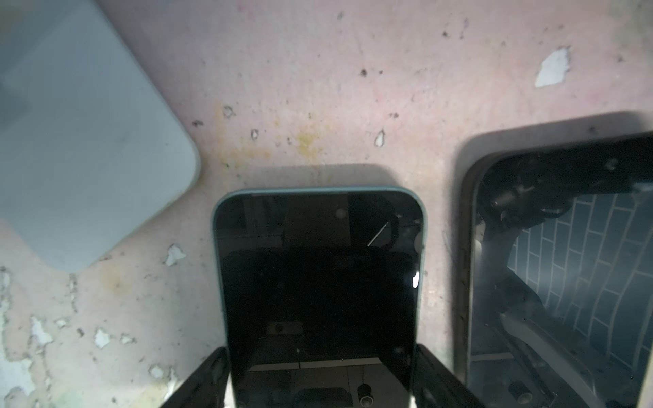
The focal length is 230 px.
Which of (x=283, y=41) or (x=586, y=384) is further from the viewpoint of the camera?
(x=586, y=384)

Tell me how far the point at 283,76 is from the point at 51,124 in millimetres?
74

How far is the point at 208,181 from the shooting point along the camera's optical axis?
3.27 inches

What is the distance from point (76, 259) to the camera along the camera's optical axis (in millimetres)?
84

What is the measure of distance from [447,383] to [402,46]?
100 millimetres

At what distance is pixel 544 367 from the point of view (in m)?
0.098

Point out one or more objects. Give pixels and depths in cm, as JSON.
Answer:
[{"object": "table", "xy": [318, 88], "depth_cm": 7.7}, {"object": "green-edged phone", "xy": [318, 282], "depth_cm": 8.1}]

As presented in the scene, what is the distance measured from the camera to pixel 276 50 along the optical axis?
74 mm

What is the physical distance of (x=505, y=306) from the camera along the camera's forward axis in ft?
0.303

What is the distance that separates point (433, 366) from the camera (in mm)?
78

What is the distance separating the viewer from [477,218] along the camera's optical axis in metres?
0.082

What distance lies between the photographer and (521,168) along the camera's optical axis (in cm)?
7.8

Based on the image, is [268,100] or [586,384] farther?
[586,384]

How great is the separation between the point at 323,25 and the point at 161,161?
0.220 ft

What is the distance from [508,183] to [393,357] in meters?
0.071

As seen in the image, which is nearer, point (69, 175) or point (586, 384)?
point (69, 175)

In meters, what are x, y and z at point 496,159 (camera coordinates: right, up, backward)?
(0.061, 0.020, -0.078)

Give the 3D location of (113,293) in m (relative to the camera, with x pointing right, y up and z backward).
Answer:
(-0.082, -0.026, -0.092)
